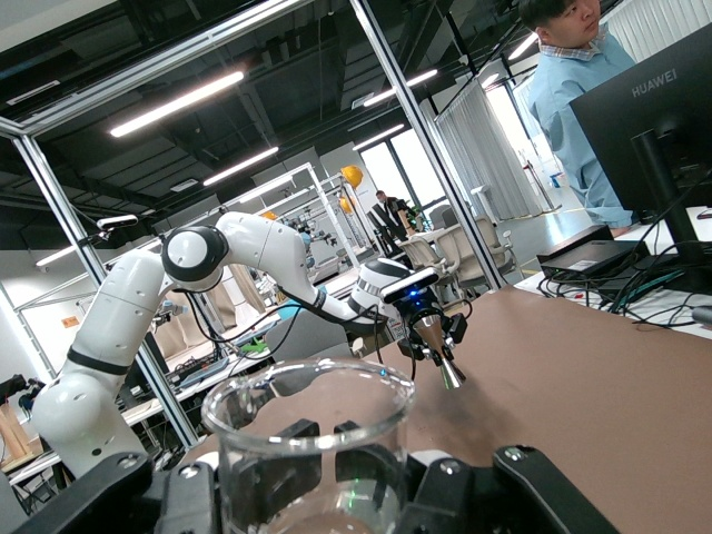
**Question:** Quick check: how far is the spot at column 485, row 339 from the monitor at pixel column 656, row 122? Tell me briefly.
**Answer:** Roughly 59.4 centimeters.

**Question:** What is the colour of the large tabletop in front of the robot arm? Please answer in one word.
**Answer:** Brown

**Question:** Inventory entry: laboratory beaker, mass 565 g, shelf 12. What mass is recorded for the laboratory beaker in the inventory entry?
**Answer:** The recorded mass of the laboratory beaker is 565 g.

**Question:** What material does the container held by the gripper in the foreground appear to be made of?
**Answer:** It appears to be made of clear glass or transparent plastic.

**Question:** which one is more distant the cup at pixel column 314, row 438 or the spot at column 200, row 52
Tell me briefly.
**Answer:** The farther one is the spot at column 200, row 52.

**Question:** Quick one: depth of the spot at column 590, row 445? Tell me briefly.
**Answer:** Depth: 57.6 centimeters.

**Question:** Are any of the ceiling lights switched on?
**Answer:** Yes, several of the ceiling lights are switched on.

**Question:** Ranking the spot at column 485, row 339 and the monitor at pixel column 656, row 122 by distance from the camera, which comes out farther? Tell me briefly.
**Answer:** I'd go with the spot at column 485, row 339.

